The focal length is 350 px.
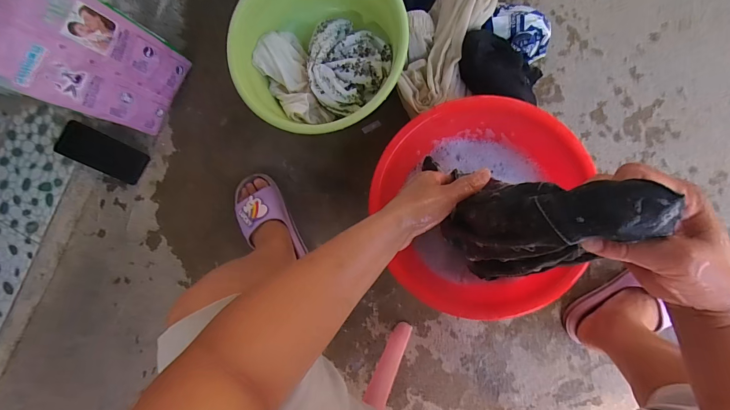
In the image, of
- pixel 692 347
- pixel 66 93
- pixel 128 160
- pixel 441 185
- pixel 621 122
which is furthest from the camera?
pixel 128 160

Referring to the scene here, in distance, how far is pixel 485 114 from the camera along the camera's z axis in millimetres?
633

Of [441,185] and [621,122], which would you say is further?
[621,122]

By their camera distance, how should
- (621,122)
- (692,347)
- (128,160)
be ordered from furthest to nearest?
(128,160)
(621,122)
(692,347)

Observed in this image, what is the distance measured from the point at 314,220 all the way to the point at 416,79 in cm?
35.1

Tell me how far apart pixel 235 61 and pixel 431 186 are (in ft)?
1.622

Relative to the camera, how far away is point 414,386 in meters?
0.700

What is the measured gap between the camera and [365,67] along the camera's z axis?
67.5 cm

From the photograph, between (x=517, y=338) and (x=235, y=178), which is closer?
(x=517, y=338)

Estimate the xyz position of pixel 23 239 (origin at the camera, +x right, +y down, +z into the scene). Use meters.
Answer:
(-0.717, 0.072, 0.739)

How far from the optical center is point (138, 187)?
79.1 centimetres

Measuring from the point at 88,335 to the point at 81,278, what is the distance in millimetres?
131

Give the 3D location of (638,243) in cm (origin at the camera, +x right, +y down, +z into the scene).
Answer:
(18.6, 2.6, 23.9)

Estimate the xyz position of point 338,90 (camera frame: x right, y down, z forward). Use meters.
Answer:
(-0.050, -0.216, 0.667)

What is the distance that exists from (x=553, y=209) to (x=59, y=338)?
107.5 cm

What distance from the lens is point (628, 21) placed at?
683mm

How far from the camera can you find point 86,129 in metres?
0.741

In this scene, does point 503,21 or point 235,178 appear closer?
point 503,21

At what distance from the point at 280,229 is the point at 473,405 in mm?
508

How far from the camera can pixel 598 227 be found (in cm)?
24.0

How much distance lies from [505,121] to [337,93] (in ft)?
1.026

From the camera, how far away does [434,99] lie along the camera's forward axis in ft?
2.132

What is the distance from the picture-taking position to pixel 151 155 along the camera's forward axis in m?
0.798
